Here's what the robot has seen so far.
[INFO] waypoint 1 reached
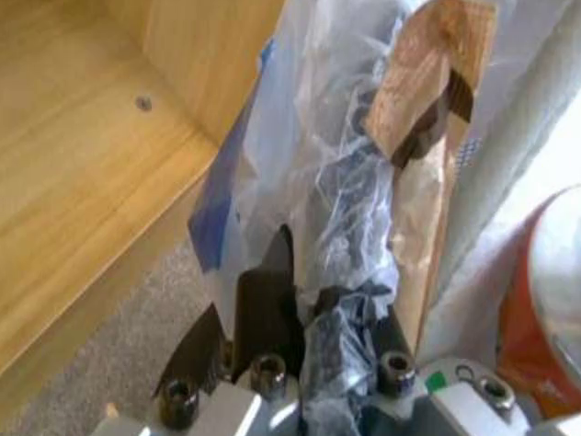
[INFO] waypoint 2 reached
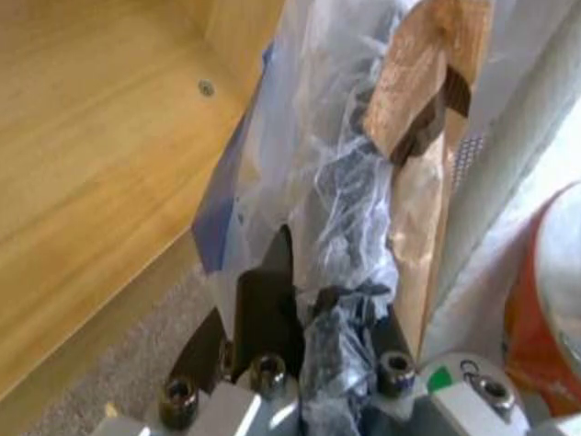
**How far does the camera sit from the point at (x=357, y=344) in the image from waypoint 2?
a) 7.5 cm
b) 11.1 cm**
b

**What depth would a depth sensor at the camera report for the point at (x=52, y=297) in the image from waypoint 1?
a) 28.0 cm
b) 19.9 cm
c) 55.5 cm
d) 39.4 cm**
a

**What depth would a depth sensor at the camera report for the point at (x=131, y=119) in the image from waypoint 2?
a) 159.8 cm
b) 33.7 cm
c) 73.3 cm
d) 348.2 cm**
b

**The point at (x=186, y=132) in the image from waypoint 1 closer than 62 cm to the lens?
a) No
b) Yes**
b

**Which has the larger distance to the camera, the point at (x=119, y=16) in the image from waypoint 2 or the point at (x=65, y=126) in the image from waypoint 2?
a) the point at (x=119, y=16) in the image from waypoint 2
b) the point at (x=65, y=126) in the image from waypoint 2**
a

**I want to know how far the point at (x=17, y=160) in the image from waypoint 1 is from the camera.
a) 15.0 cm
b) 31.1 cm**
b

